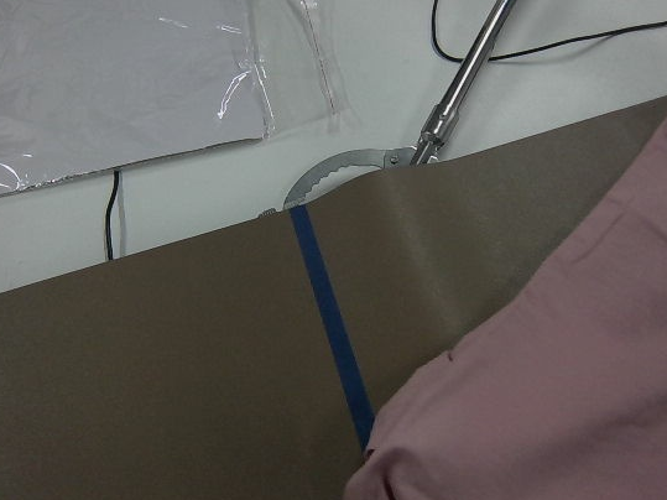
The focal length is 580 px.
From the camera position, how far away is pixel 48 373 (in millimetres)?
304

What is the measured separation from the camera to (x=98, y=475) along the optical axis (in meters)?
0.275

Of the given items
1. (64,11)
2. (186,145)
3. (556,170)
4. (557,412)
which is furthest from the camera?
(64,11)

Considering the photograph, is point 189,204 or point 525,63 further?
point 525,63

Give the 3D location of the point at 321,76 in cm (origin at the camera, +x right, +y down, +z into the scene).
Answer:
(-1.2, -16.4, 54.1)

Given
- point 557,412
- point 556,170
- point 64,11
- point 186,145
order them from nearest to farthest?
point 557,412 → point 556,170 → point 186,145 → point 64,11

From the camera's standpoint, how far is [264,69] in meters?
0.551

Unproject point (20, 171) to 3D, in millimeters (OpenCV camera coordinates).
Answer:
(-278, -70, 514)

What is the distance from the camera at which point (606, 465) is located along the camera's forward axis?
0.831ft

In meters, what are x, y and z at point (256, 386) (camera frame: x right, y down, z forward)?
(-0.038, 0.068, 0.288)

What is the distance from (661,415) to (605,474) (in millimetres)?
39

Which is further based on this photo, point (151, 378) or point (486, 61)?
point (486, 61)

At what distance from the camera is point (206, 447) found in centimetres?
27.6

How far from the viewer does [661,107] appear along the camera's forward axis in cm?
34.8

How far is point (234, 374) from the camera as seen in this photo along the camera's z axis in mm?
293

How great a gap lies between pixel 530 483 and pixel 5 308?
0.289 meters

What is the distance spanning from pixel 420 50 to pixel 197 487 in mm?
434

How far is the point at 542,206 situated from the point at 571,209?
15mm

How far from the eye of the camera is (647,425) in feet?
0.852

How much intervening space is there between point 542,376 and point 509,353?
0.061ft

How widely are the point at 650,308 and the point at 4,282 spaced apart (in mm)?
455

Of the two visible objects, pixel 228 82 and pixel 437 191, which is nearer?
pixel 437 191

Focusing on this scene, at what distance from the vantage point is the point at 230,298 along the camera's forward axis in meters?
0.314
